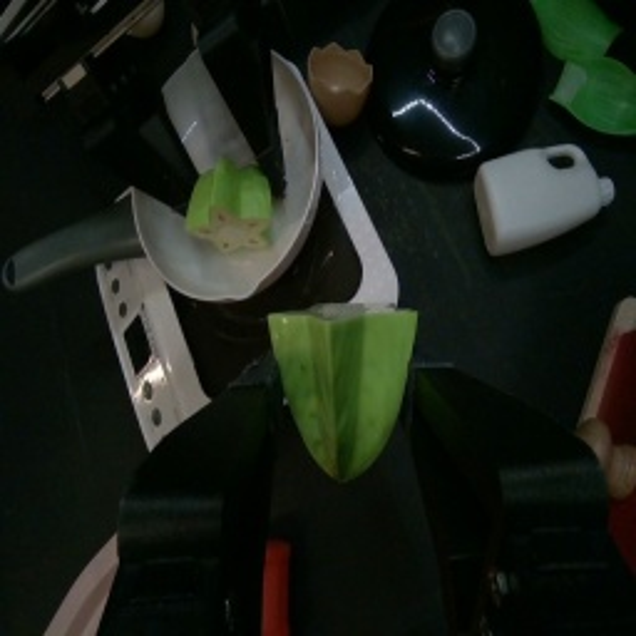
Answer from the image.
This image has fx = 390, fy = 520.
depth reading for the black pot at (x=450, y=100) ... 9.4 inches
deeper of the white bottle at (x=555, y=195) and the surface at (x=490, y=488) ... the white bottle at (x=555, y=195)
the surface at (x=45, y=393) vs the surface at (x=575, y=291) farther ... the surface at (x=45, y=393)
